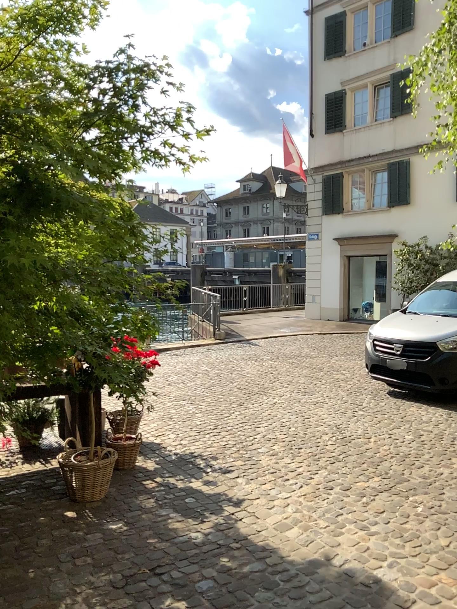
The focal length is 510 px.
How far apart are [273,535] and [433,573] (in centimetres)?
91

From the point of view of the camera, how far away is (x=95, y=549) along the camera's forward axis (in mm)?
2910

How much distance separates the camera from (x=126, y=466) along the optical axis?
4277 millimetres

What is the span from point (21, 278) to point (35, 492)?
2.24 metres

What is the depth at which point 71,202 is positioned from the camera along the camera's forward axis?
1.95 meters

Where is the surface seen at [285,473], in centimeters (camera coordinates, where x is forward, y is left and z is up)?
(410, -46, -139)

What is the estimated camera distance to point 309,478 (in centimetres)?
396

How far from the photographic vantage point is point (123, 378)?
2.80m

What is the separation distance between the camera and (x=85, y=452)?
3.98 m

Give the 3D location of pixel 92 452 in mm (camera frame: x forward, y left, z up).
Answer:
(3922, 1060, -1159)

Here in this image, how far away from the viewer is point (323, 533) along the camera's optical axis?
3.07m

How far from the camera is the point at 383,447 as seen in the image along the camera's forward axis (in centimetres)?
458

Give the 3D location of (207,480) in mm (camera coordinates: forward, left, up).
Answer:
(4035, 179, -1420)

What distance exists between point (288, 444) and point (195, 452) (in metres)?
0.89

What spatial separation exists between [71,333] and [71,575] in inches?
50.2

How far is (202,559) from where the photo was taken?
9.15 feet

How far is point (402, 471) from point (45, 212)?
3400mm
